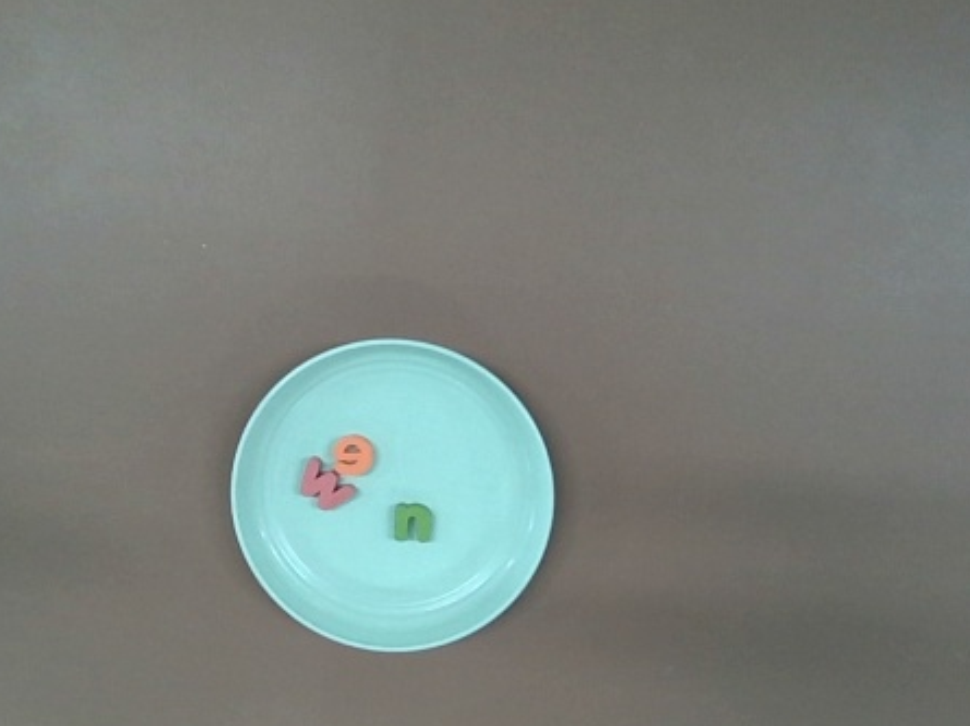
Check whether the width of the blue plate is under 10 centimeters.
nope
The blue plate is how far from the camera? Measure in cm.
52.6 centimeters
